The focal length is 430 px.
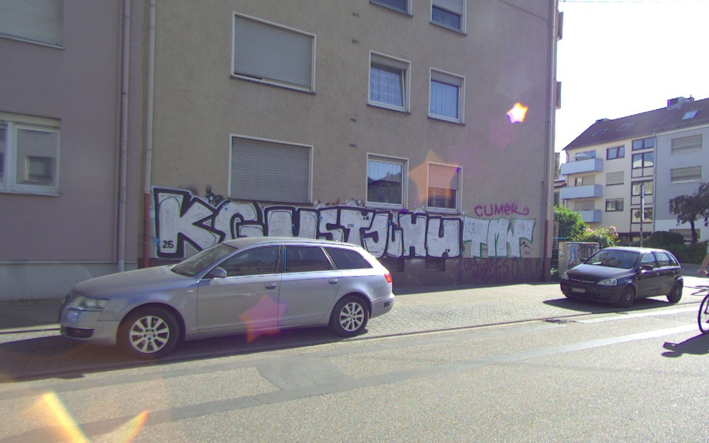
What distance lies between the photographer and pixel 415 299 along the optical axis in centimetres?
993

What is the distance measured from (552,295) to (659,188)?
3967 cm

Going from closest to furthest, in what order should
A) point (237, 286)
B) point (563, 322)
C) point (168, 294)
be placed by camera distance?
point (168, 294) → point (237, 286) → point (563, 322)

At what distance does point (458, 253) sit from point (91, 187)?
32.7 ft

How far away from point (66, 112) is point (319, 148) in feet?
17.7

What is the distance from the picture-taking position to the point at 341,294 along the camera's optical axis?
6712mm

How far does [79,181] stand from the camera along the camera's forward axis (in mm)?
8805

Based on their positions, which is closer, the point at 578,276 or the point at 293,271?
the point at 293,271

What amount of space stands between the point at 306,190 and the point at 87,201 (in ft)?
15.7

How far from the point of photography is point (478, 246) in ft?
46.2

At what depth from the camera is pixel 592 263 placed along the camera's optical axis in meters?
11.1

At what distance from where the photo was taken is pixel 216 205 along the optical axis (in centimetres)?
1014

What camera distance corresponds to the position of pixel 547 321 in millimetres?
8011

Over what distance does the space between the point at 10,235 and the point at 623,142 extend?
51627 mm

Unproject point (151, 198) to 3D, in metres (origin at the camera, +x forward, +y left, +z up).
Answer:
(9.51, 4.37, 0.48)

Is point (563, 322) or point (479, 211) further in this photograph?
point (479, 211)

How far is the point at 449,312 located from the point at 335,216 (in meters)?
4.36

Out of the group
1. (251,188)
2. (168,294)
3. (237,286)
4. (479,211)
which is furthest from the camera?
(479,211)

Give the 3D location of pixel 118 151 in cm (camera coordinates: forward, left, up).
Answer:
(905, 481, 136)

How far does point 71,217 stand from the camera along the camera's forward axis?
872 cm

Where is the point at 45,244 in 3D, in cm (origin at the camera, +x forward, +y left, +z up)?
(853, 594, -44)

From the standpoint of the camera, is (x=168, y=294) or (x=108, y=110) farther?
(x=108, y=110)

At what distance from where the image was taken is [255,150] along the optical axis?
1067cm
